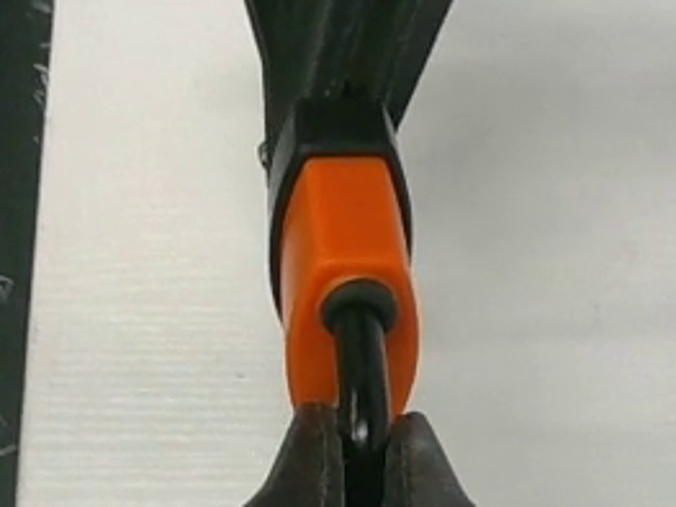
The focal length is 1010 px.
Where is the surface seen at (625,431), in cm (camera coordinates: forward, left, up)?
(32.9, -9.6, -5.9)

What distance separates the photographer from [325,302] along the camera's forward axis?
142 millimetres

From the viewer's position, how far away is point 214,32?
0.382 m

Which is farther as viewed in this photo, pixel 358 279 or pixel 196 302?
pixel 196 302

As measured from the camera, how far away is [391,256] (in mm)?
143

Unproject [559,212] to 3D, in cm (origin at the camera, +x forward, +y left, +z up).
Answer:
(36.0, -7.9, 1.4)

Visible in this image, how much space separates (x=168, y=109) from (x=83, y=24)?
0.048m

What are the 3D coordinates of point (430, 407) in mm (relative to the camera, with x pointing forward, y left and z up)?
(329, -31, -51)

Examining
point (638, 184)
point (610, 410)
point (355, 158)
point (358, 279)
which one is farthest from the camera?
point (638, 184)

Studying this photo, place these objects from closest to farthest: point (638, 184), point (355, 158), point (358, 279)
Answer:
1. point (358, 279)
2. point (355, 158)
3. point (638, 184)

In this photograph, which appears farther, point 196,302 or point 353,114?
point 196,302

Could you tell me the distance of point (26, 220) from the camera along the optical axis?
1.193 ft

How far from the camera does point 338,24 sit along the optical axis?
0.177m

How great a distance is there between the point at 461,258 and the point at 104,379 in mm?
127

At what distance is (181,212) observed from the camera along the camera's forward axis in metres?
0.352

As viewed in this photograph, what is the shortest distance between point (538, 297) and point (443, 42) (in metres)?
0.106

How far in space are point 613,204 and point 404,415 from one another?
0.245 metres

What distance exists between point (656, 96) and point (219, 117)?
0.539ft

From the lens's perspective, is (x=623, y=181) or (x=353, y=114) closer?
(x=353, y=114)

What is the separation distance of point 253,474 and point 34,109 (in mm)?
164

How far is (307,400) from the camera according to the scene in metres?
0.151

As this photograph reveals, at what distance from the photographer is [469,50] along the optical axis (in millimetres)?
384

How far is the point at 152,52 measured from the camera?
37.6 cm
